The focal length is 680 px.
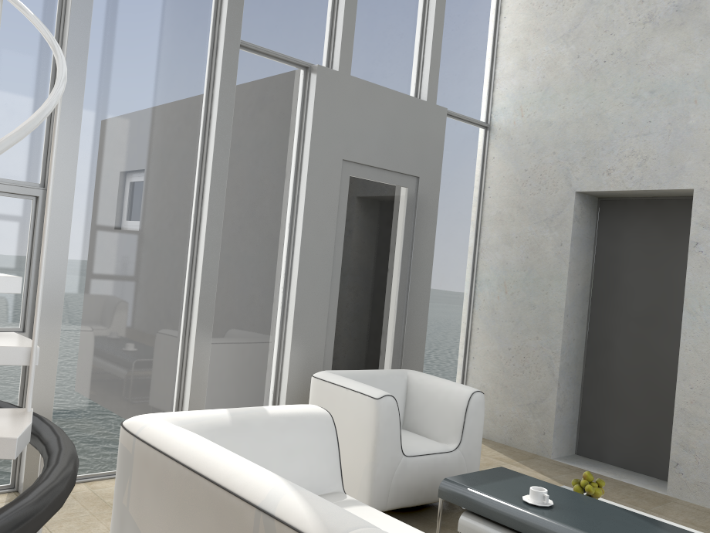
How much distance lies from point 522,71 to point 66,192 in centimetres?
391

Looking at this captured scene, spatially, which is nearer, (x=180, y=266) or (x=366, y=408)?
(x=366, y=408)

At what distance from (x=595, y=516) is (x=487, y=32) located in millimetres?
4378

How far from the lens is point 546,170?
5.58m

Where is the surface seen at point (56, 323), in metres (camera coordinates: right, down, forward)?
(-1.58, 0.30, 3.62)

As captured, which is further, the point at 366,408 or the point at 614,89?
the point at 614,89

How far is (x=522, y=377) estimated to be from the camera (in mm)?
5620

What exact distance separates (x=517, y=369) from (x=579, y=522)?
287cm

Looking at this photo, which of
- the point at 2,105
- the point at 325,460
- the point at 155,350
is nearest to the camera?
the point at 325,460

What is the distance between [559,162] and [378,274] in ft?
5.72

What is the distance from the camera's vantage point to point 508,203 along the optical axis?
584 centimetres

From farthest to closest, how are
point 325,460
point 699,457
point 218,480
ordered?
point 699,457 > point 325,460 > point 218,480

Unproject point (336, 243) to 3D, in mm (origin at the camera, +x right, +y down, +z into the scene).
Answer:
(-130, -163, 4887)

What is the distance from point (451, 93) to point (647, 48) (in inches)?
60.0

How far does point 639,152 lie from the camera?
5006 millimetres

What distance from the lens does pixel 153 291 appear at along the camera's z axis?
4.09m

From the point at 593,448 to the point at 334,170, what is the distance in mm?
3029

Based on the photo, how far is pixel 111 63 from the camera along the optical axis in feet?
12.6

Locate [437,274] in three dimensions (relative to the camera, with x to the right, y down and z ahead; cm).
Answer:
(69, 7, 576)

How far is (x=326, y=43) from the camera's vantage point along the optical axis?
4835 mm

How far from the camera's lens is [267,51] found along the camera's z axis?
4.47 metres

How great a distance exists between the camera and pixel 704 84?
4697mm

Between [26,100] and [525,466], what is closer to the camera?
[26,100]
